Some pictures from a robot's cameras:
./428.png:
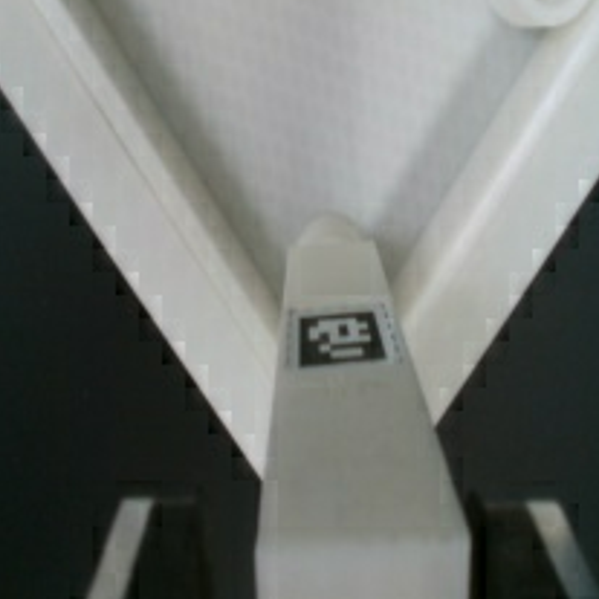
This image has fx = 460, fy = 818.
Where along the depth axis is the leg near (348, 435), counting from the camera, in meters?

0.08 m

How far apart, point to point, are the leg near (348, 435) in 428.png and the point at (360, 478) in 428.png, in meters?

0.01 m

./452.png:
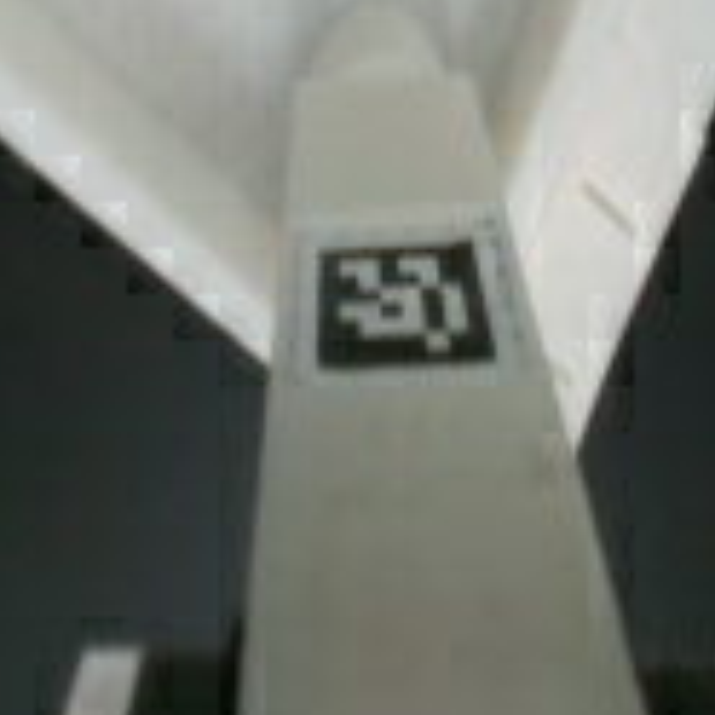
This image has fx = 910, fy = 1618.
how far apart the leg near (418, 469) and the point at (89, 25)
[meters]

0.12 m

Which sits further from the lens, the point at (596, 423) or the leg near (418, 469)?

The point at (596, 423)

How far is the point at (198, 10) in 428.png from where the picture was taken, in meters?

0.18 m

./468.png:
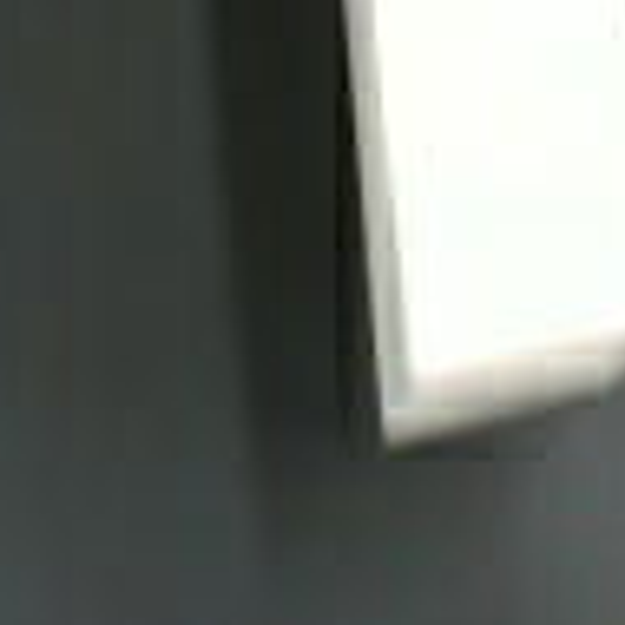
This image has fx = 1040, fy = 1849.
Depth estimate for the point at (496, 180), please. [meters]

0.12 m

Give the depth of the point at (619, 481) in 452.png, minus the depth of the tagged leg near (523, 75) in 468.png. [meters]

0.09 m

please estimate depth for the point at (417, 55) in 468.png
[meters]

0.12 m

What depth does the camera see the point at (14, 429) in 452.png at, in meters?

0.20 m

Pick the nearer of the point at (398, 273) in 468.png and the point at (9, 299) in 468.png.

The point at (398, 273) in 468.png

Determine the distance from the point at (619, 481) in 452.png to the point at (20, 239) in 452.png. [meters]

0.14 m

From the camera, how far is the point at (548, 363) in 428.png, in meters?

0.20 m

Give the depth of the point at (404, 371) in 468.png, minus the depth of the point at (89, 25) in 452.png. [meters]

-0.06 m

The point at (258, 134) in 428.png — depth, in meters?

0.18 m

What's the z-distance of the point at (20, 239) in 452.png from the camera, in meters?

0.19 m

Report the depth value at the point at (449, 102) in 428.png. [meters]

0.18 m

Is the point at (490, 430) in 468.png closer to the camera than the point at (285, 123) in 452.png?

Yep

